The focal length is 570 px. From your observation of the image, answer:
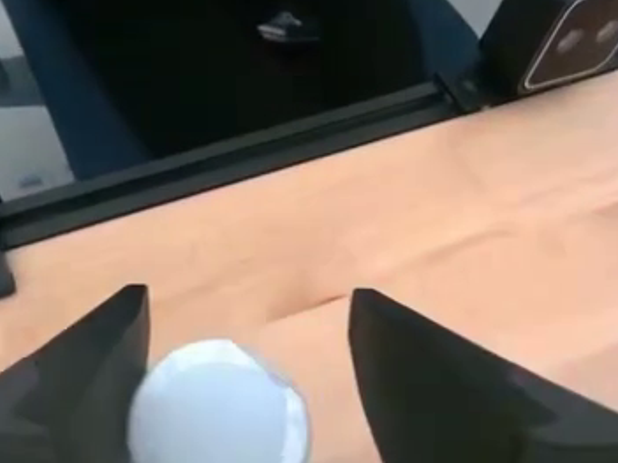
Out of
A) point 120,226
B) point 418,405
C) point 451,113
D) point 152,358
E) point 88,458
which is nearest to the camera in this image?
point 88,458

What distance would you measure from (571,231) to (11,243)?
0.208m

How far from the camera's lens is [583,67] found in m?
0.256

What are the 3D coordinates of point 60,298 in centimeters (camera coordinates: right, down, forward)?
(-8.5, 2.3, 18.5)

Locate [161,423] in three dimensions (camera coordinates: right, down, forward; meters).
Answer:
(-0.021, 0.027, 0.079)

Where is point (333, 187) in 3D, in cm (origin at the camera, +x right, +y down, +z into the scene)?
(0.8, -1.7, 22.7)

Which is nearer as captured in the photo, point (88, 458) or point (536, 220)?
point (88, 458)

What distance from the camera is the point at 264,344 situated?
0.627 feet

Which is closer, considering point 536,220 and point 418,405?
point 418,405

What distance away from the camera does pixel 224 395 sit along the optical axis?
0.081 m

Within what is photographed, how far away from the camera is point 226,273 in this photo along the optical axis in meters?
0.201

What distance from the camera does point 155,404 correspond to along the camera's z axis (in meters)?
0.079

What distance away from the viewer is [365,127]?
0.243 m

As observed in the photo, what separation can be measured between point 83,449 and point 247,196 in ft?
0.528

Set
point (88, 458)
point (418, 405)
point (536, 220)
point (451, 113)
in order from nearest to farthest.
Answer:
1. point (88, 458)
2. point (418, 405)
3. point (536, 220)
4. point (451, 113)

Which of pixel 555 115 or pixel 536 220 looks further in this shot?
pixel 555 115

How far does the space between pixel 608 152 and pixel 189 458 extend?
0.234 metres

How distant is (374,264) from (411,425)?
127 mm

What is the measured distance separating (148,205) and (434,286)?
0.352 feet

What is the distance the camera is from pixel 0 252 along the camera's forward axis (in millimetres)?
181

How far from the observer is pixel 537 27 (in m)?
0.227

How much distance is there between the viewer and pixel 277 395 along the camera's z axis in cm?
8.4

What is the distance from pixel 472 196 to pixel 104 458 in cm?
19.1
